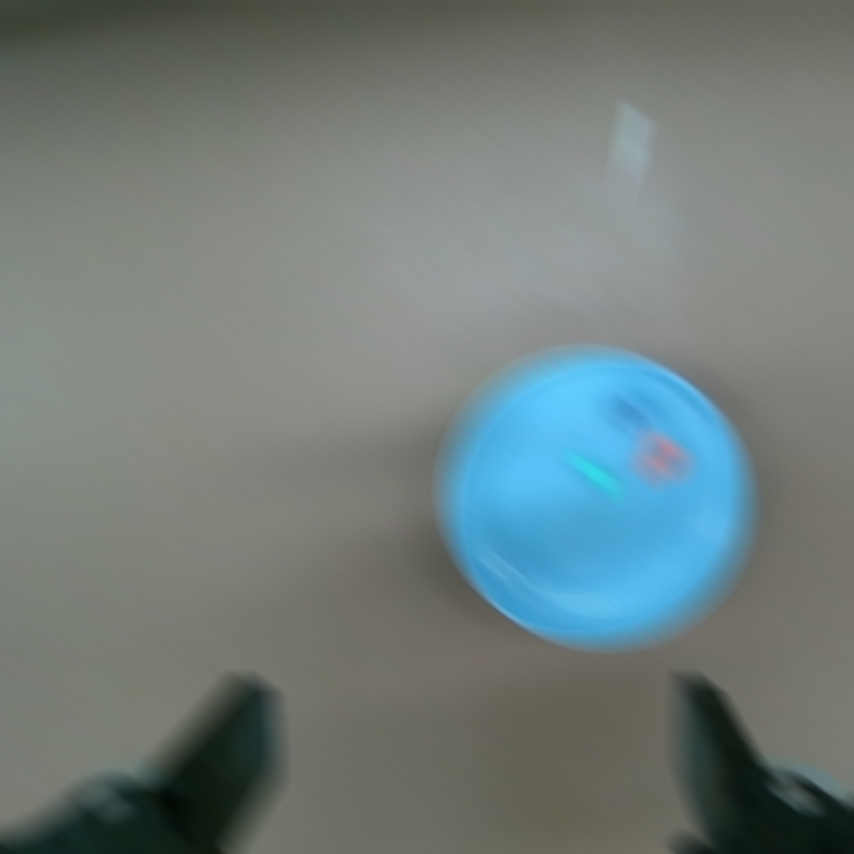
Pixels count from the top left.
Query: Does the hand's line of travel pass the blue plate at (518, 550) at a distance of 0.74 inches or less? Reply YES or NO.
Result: NO
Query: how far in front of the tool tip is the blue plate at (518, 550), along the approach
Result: Around 12.0 inches
